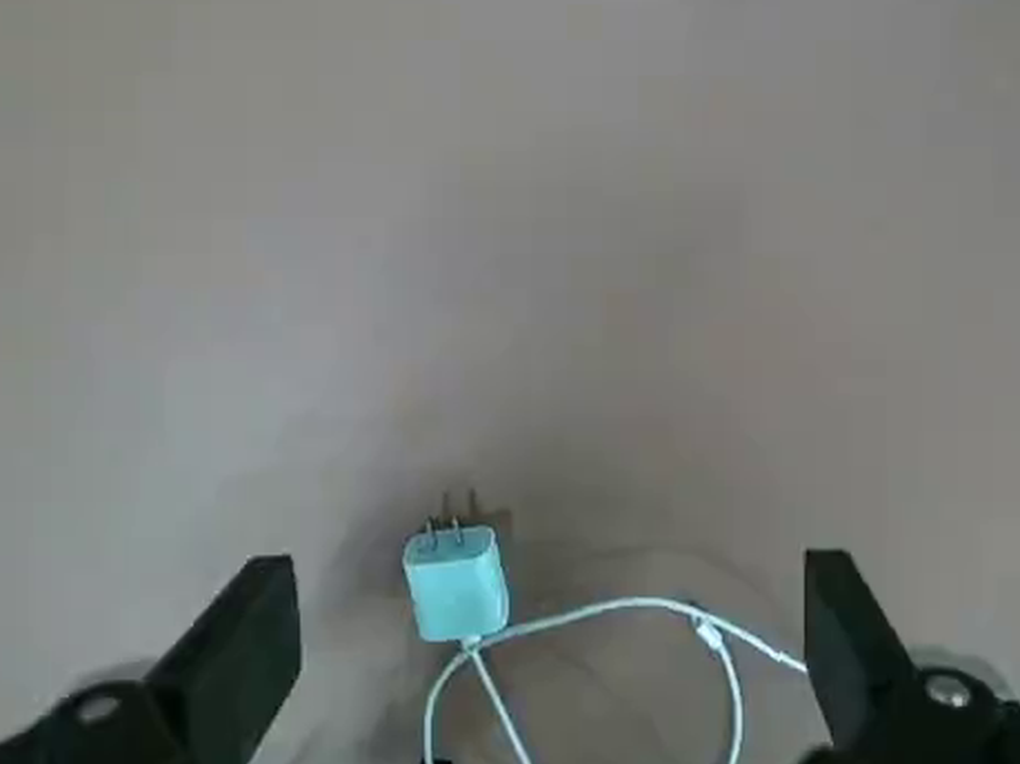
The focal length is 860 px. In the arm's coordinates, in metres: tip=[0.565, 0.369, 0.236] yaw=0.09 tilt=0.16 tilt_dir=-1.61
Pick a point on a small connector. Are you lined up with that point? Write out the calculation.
Small connector: at (456, 580)
Going straight down, the gripper lands at: (597, 237)
Error right in the picture: about -0.066 m
Error up in the picture: about -0.156 m
Picture right, in the arm's axes = (cos(yaw), sin(yaw)) = (cos(0.09), sin(0.09)) = (0.996, 0.090)
Picture up, in the arm's axes = (-sin(yaw), cos(yaw)) = (-0.090, 0.996)
Move = error right * picture right + error up * picture up = -0.066 * (0.996, 0.090) + (-0.156) * (-0.090, 0.996) = (-0.052, -0.161) m
New position = tip + move = (0.565, 0.369) + (-0.052, -0.161) = (0.513, 0.208) m
Distance to move = sqrt((-0.052)^2 + (-0.161)^2) = 0.169 m
Lined up (within 0.02 m)? 0.169 >= 0.02, so no
